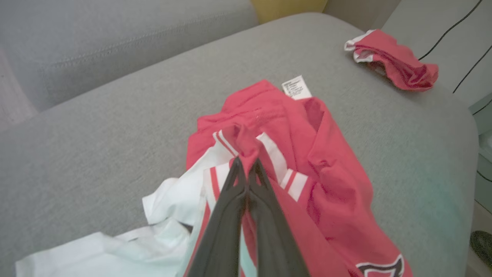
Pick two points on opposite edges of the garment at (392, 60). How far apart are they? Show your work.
Physical span ≈ 15.1 cm
Edges: (355, 37), (432, 85)
Apparent span = √((432 - 355)² + (85 - 37)²) = 91 px
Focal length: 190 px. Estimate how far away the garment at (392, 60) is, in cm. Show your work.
Distance = focal length · physical span / apparent span = 190 · 15.1 / 91 = 31.5 cm
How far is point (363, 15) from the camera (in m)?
0.65
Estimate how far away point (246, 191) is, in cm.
8.0
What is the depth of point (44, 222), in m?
0.14
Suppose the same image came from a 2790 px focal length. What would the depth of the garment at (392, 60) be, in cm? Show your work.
Distance = focal length · physical span / apparent span = 2790 · 15.1 / 91 = 463.0 cm
